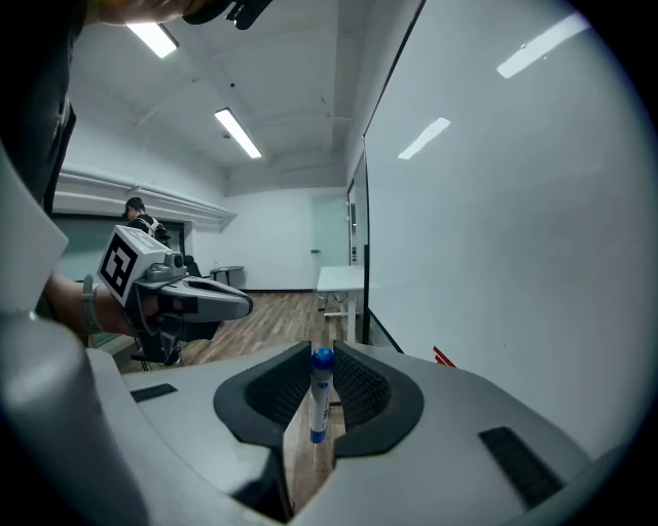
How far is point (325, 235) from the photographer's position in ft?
11.066

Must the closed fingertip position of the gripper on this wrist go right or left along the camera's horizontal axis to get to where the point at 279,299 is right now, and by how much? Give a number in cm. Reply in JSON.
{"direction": "left", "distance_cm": 105.0}

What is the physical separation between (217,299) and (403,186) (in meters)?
0.478

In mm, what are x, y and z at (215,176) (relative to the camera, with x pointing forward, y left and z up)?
(2919, 2680, 2088)

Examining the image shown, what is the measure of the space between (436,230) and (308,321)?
227.4 centimetres

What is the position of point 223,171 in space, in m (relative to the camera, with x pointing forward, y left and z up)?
(3.144, 2.644, 2.353)

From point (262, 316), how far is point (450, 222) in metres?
2.737

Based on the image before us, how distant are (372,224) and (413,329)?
1.518 feet

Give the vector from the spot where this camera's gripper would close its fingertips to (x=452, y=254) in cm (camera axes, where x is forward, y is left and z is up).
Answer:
(12.4, -22.8, 7.0)

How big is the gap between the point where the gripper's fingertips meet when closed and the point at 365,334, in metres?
0.790

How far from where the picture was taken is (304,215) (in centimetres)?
333.8

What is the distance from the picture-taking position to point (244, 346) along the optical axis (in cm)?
162.6

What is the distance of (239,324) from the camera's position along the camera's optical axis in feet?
7.119

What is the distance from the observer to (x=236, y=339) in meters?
1.756

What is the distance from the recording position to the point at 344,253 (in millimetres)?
3400

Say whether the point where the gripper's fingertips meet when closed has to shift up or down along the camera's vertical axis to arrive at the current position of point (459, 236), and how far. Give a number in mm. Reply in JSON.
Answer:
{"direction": "up", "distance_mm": 98}

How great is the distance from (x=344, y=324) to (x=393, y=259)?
6.117 feet

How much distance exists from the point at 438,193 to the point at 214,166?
4423mm

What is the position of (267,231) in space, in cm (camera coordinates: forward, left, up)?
(339.3, 138.4, 73.8)

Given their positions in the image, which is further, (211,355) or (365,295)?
(211,355)

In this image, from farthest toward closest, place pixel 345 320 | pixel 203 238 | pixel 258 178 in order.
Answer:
1. pixel 258 178
2. pixel 203 238
3. pixel 345 320

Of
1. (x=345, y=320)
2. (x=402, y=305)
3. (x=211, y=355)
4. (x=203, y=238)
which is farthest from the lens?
(x=203, y=238)

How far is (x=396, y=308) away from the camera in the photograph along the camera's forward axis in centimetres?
45.4

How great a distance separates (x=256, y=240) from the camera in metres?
3.419

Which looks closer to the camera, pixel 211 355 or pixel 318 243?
pixel 211 355

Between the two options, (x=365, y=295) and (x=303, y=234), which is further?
(x=303, y=234)

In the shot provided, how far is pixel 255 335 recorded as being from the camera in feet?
6.188
